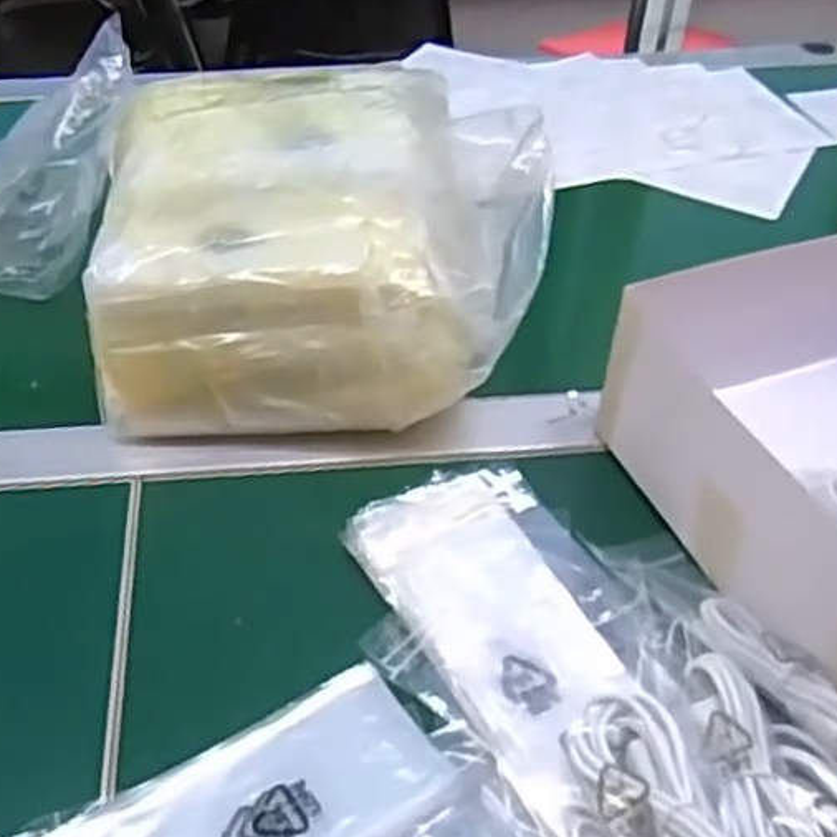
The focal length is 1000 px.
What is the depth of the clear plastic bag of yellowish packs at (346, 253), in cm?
57.6
